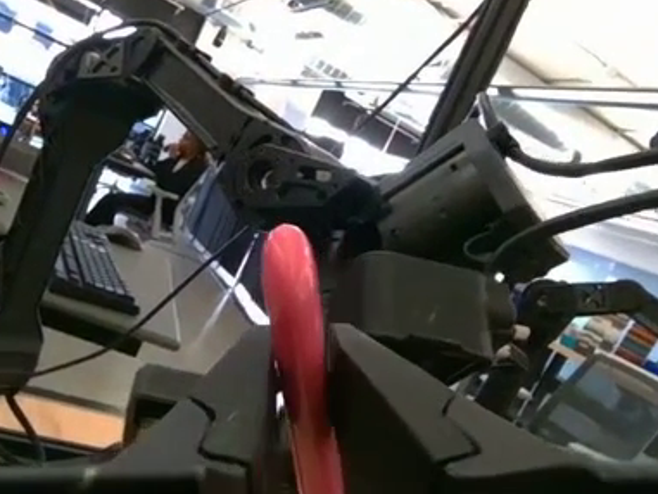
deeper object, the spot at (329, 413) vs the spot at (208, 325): the spot at (208, 325)
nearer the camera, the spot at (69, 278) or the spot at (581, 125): the spot at (69, 278)
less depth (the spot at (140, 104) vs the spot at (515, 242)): the spot at (515, 242)
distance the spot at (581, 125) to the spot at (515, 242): 194.2 inches
